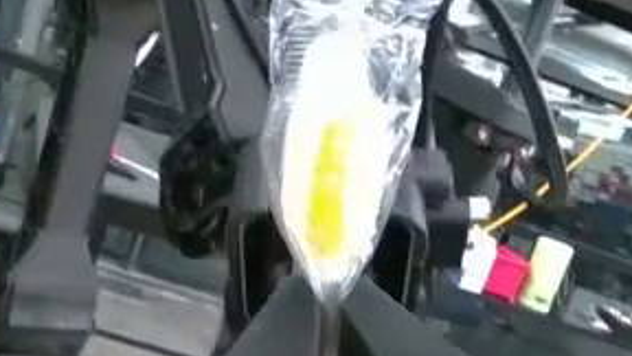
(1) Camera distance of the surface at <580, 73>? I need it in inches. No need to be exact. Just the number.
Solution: 142
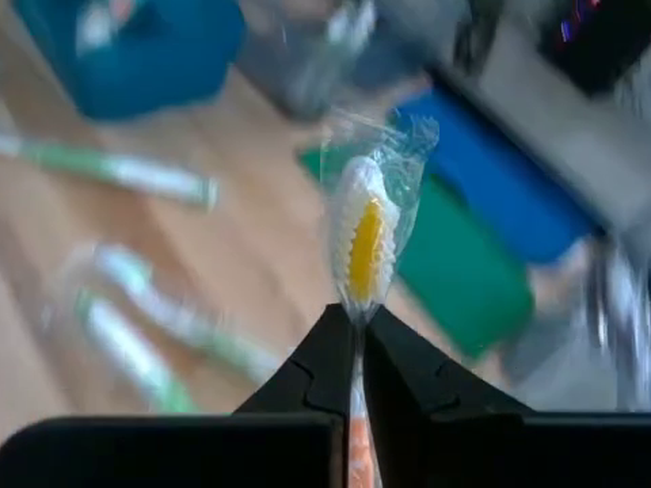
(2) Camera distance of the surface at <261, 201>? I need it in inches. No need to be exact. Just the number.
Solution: 12
